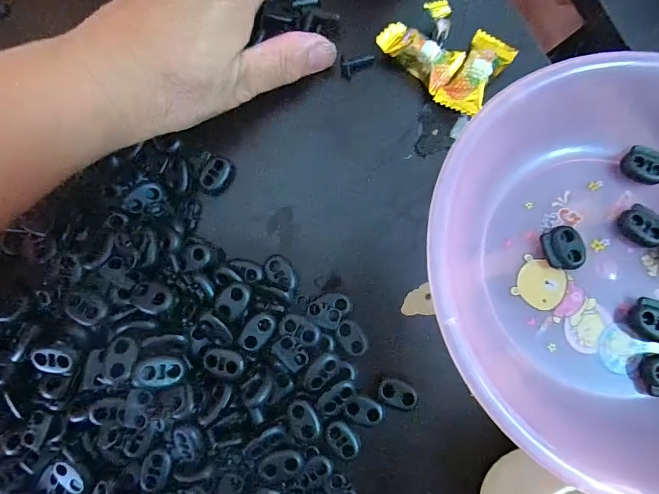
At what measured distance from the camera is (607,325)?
176 mm

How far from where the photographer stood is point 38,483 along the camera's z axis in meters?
0.18

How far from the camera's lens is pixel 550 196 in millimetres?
192

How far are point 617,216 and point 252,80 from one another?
0.20 m

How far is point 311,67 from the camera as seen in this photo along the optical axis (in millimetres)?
199

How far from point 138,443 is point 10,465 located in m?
0.07

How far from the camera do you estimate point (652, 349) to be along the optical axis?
17.4 cm

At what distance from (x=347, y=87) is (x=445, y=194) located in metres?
0.10

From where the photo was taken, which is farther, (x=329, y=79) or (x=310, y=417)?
(x=329, y=79)

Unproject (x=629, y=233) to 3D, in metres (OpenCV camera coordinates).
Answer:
(0.151, -0.007, 0.183)

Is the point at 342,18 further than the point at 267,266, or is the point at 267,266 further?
the point at 342,18

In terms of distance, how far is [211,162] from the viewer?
19.8 centimetres

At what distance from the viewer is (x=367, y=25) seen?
216mm

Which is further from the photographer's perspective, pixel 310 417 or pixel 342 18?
pixel 342 18

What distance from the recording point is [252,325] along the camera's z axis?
176 mm

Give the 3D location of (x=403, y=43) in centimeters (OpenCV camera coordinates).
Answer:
(4.0, -11.0, 19.6)

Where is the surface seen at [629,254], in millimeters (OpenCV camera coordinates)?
(151, 4, 183)

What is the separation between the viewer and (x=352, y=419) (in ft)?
0.59

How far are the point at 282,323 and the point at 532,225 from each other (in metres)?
0.14

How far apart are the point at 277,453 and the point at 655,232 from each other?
214 mm

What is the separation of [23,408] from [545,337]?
0.26 metres
